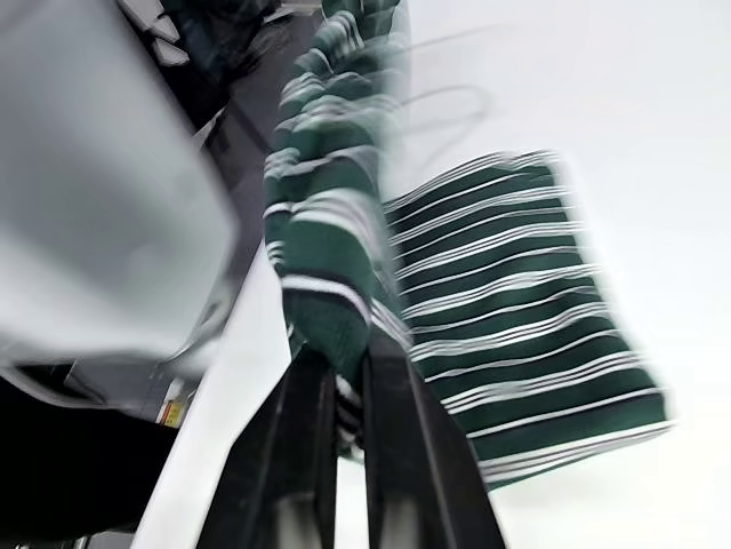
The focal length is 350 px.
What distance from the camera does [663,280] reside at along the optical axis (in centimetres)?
18.0

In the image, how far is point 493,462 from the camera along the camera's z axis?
0.16m

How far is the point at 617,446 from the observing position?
153 millimetres

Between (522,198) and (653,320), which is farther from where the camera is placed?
(522,198)

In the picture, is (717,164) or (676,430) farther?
(717,164)

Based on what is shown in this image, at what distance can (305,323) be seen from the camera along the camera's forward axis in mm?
78

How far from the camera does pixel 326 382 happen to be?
2.74 inches

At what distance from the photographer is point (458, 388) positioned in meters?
0.19

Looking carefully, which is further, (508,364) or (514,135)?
(514,135)

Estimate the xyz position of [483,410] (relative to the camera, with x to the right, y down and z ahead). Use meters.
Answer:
(0.061, 0.057, 0.176)

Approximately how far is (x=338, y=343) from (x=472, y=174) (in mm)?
233

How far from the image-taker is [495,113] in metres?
0.30

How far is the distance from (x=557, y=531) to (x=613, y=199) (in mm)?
187

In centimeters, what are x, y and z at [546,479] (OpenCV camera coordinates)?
(8.2, 8.1, 15.5)

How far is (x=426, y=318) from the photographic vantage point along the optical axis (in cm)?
21.4

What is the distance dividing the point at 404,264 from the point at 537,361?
0.339 feet

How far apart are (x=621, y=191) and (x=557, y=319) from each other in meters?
0.10

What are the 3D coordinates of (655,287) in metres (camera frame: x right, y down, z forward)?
(0.151, -0.005, 0.180)

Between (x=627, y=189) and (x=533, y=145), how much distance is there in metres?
0.07

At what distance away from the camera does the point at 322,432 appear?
2.40 inches

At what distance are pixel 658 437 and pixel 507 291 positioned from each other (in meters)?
0.10
